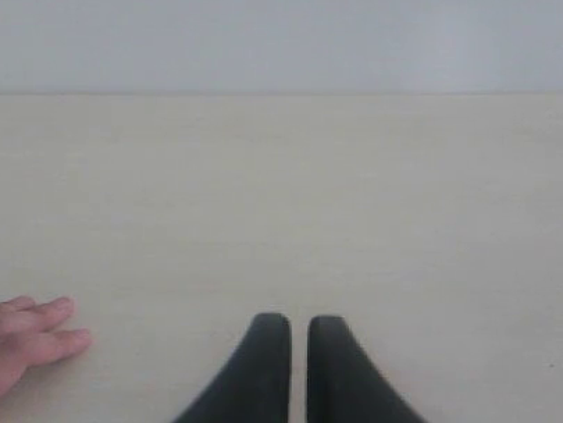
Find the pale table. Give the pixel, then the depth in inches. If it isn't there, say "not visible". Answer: (423,210), 18.8 inches
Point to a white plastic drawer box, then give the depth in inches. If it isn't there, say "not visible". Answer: not visible
